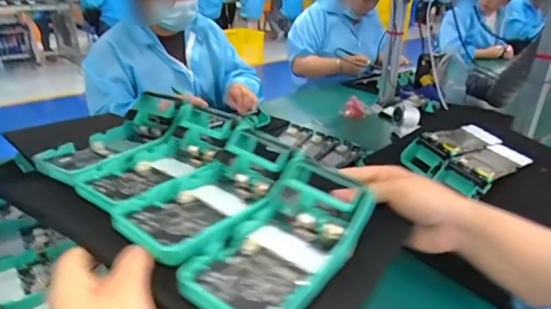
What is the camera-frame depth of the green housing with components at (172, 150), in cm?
41.3
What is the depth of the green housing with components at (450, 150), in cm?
72.5
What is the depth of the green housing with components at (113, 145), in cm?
45.7
